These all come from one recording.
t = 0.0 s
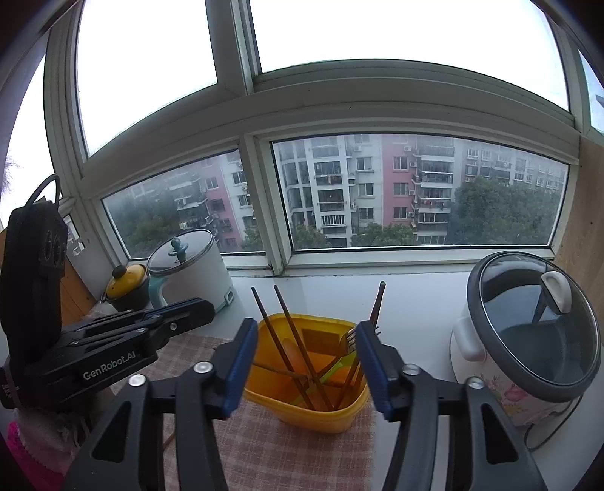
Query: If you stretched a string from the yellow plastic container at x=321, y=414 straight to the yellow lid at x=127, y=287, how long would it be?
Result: approx. 58.9 cm
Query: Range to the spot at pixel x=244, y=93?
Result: approx. 33.7 cm
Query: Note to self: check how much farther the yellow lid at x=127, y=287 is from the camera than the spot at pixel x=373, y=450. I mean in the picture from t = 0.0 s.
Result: approx. 26.5 cm
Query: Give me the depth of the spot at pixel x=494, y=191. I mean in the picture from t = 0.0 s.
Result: approx. 40.6 cm
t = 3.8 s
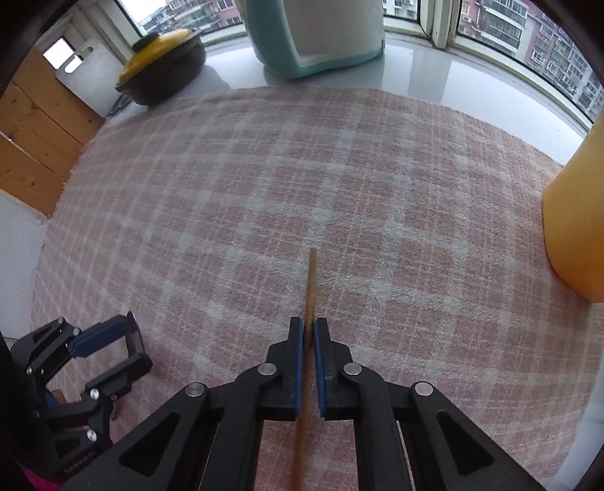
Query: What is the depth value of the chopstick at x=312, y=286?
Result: approx. 13.5 cm
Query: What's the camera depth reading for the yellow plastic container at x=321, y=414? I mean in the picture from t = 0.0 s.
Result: approx. 17.1 cm
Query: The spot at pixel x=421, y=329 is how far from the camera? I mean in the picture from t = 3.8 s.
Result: approx. 12.0 cm
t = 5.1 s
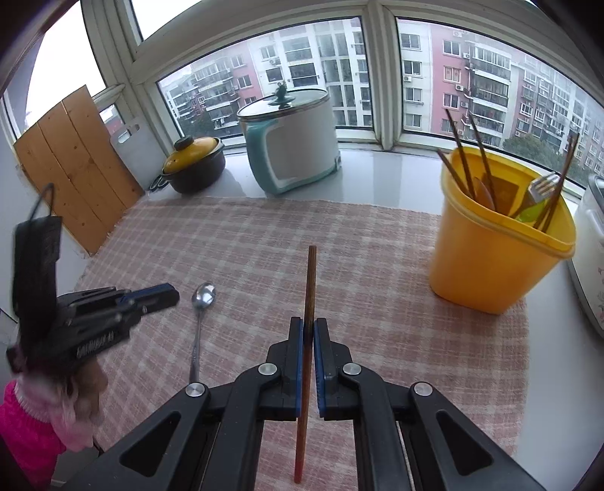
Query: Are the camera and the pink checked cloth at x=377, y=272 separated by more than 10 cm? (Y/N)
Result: Y
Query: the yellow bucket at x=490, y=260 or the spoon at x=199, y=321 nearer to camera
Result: the yellow bucket
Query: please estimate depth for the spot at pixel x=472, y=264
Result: approx. 16.5 cm
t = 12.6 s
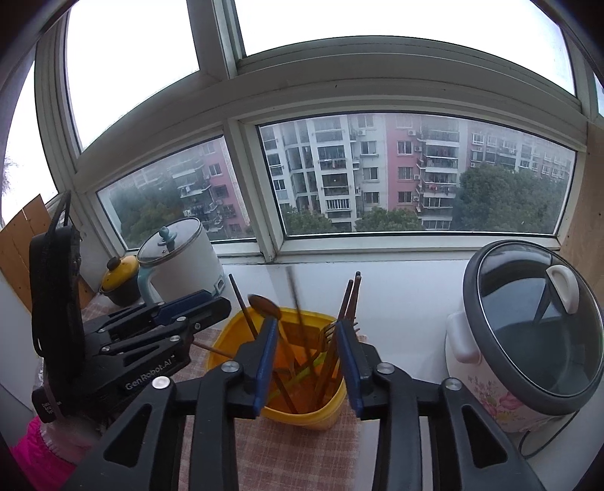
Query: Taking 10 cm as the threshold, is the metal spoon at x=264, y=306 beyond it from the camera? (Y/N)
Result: Y
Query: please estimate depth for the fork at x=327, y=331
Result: approx. 23.0 cm
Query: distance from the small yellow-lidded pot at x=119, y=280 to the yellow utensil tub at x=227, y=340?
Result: approx. 48.1 cm
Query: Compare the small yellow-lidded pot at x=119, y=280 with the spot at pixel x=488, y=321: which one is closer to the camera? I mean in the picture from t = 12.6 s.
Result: the spot at pixel x=488, y=321
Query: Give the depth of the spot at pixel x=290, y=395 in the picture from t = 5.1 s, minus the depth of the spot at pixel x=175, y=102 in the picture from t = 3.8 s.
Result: -16.5 cm
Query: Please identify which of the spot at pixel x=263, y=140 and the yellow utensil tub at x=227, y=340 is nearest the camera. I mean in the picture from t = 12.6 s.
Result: the yellow utensil tub at x=227, y=340
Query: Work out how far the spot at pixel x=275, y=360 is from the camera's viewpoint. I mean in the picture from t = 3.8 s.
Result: approx. 8.9 cm
